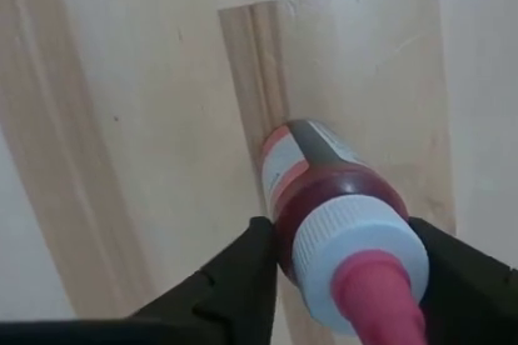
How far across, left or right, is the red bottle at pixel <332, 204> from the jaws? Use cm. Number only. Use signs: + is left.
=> +0.4
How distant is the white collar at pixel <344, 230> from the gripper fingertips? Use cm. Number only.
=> 3.4
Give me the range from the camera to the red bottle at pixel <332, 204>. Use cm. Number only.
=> 8.4
